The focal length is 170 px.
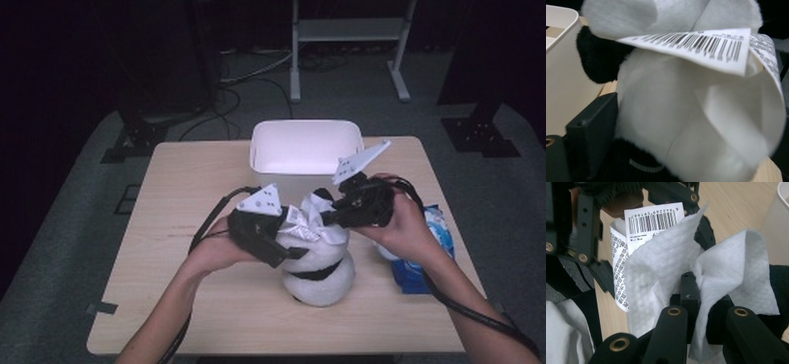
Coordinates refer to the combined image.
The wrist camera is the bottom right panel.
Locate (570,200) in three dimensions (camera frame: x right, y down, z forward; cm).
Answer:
(-6.9, -5.2, 12.3)

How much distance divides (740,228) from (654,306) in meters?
0.345

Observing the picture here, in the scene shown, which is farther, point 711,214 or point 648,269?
point 711,214

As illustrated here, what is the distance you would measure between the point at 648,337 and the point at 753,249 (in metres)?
0.070

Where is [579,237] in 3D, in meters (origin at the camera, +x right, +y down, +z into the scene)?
(-0.062, -0.025, 0.122)

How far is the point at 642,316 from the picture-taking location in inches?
4.33

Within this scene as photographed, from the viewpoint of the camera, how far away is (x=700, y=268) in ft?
0.313

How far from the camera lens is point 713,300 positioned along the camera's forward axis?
0.251 ft

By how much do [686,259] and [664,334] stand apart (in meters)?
0.051

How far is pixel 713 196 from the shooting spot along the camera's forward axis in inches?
17.01

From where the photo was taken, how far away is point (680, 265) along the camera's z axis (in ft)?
0.311

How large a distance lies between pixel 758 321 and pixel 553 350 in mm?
392

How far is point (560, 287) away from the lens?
1.827 feet

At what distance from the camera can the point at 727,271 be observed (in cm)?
8.4

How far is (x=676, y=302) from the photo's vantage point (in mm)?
90

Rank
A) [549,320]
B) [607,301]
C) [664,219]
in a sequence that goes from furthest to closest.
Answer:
[549,320] → [607,301] → [664,219]

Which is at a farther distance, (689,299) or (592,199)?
(592,199)
